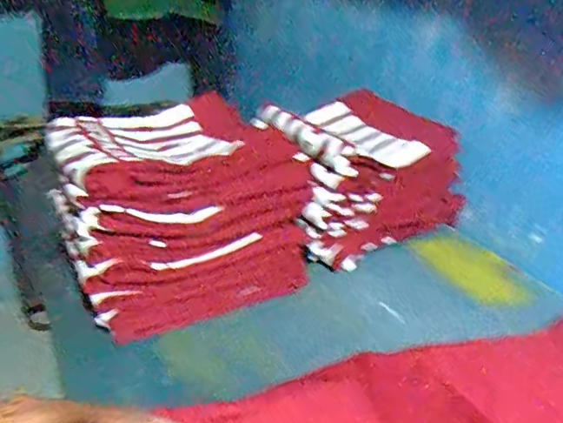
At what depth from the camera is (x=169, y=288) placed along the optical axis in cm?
64.6

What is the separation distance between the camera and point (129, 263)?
60.3cm

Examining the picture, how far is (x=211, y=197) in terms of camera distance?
0.637 metres

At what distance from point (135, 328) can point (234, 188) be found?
0.215 metres

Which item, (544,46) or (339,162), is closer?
(339,162)

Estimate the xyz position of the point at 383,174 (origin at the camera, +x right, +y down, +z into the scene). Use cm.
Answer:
(15.1, -5.5, 77.0)

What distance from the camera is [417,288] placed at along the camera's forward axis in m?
0.815

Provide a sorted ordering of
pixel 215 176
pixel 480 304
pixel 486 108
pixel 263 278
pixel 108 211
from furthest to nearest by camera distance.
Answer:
pixel 486 108
pixel 480 304
pixel 263 278
pixel 215 176
pixel 108 211

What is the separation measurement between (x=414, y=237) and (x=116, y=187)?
483mm

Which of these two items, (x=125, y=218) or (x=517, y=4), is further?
(x=517, y=4)

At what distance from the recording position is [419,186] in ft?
2.650

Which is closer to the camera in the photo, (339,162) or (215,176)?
(215,176)

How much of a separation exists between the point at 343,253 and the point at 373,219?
69 millimetres

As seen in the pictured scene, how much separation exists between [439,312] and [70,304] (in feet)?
1.733

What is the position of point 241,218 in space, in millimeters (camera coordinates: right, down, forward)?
(-52, 9, 666)

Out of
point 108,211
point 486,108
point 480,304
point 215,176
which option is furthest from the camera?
point 486,108

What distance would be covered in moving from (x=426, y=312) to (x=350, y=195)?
0.220 m

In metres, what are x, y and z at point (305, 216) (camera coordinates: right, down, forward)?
(0.033, 0.007, 0.722)

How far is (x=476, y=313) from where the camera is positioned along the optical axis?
2.591 ft

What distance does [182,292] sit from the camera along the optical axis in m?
0.658

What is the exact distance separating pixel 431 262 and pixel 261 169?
0.334m

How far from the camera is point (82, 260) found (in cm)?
59.9

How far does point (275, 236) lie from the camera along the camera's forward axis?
2.305ft
